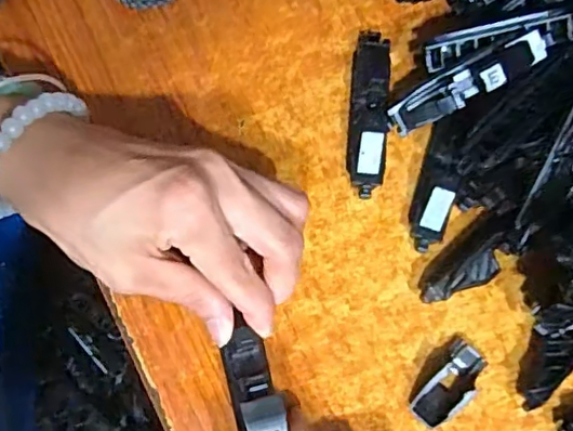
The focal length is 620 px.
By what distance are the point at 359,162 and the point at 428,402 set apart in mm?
116

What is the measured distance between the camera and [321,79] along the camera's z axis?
1.035ft

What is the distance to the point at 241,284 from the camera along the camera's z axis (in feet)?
0.815

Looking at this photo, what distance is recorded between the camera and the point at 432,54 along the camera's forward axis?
297 mm

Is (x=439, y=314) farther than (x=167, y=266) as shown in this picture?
Yes

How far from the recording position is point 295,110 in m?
0.310

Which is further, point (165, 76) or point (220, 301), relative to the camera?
point (165, 76)

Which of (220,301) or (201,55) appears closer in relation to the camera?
(220,301)

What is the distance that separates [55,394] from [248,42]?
1.473ft

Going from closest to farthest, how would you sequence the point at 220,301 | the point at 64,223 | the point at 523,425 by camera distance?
the point at 64,223 < the point at 220,301 < the point at 523,425

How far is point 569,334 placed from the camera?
0.283 meters

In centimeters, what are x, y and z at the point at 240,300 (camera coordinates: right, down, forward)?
(-1.9, 3.5, 25.2)

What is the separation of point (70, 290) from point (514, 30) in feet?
1.617

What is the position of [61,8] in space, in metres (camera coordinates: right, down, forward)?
(-0.111, -0.102, 0.305)

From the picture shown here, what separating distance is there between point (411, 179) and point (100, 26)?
17.3cm

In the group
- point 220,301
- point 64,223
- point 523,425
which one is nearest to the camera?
point 64,223

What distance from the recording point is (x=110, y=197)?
0.738ft

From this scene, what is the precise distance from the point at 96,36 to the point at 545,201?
0.228m

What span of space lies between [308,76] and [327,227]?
79mm

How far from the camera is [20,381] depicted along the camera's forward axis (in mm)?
594

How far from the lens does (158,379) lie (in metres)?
0.275

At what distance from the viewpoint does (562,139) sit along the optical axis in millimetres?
271

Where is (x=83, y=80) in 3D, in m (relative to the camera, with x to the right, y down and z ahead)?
(-0.099, -0.066, 0.302)
